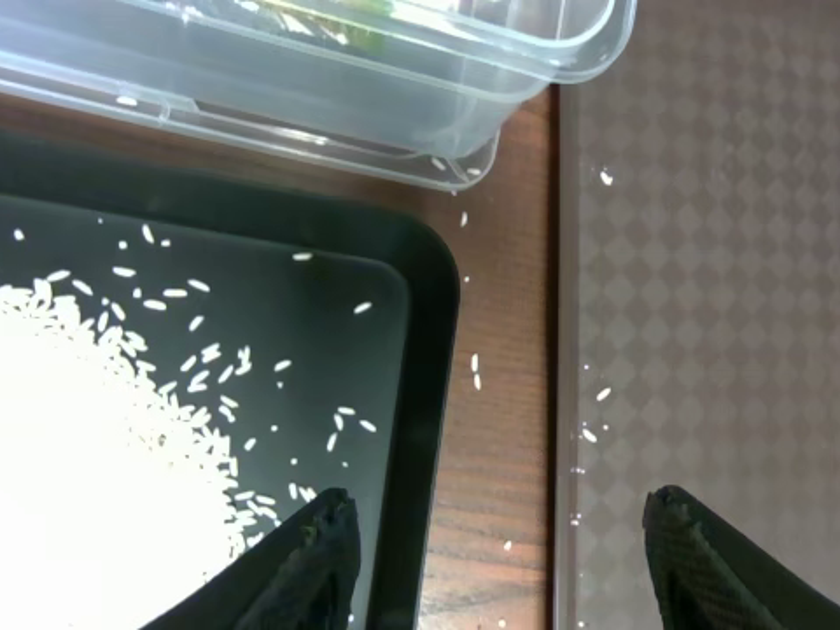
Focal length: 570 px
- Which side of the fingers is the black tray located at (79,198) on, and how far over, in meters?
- 0.139 meters to the left
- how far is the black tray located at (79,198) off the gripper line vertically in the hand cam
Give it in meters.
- 0.025 meters up
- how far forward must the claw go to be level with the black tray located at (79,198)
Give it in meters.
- 0.115 meters
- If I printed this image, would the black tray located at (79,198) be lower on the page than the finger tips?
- no
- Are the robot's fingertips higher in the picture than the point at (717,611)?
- yes
